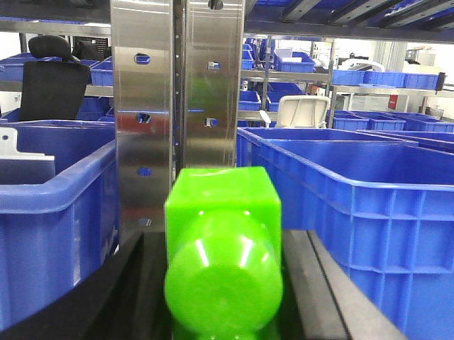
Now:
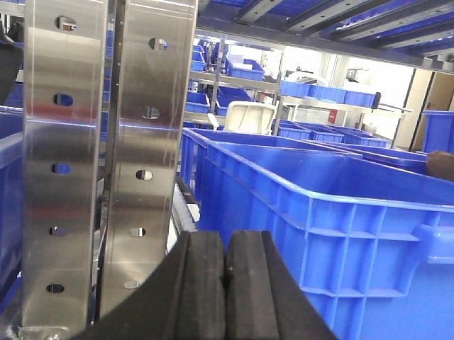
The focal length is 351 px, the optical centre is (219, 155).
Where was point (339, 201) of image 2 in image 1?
[380, 187]
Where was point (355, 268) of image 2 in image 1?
[400, 247]
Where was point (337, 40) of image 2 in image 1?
[386, 26]
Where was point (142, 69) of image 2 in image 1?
[202, 88]
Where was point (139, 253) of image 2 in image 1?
hidden
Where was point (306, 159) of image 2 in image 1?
[359, 150]
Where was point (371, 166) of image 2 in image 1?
[426, 152]
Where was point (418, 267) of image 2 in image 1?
out of view
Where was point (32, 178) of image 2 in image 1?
[124, 181]
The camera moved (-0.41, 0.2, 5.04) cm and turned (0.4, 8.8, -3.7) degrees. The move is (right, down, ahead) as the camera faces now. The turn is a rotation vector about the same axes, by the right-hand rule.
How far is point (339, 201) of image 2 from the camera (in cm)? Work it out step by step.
Match in image 1: (380, 187)
Lens distortion: small
With the camera's turn undone = (380, 187) rotated by (-0.4, -8.8, 3.7) degrees = (316, 196)
Shift in x = 316 - 339 = -23 px
Pixels from centre = 316 - 219 = 97 px
Depth = (focal length · move right - pixels from centre · move ahead) / shift = (351 · (-0.41) - 97 · 5.04) / (-23) = (-143.91 - 488.88) / (-23) = -632.79 / (-23) = 27.5 cm
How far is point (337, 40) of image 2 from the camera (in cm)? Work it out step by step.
Match in image 1: (386, 26)
Lens distortion: small
With the camera's turn undone = (386, 26) rotated by (-0.4, -8.8, 3.7) degrees = (331, 45)
Shift in x = 331 - 337 = -6 px, too small to triangulate
Estimated depth ≈ 111.8 cm
